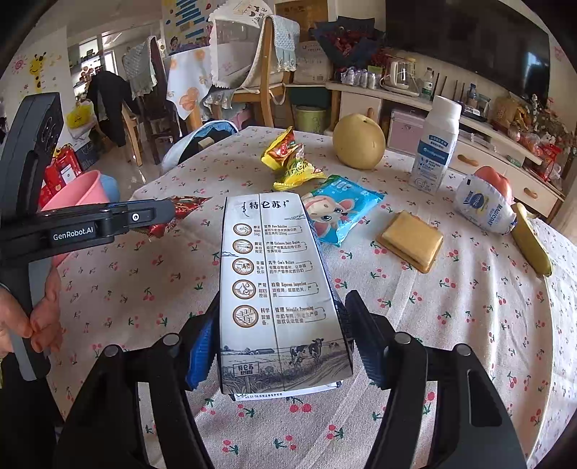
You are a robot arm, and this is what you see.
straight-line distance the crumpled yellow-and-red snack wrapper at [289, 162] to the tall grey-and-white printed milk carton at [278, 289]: 19 centimeters
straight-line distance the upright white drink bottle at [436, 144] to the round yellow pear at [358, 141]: 11 centimeters
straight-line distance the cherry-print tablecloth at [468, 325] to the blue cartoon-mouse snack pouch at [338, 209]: 17 centimeters
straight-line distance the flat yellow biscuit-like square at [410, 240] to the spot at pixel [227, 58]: 138 centimeters
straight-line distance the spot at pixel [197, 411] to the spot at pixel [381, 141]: 35 centimeters
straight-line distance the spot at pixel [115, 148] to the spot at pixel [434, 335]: 347 centimeters
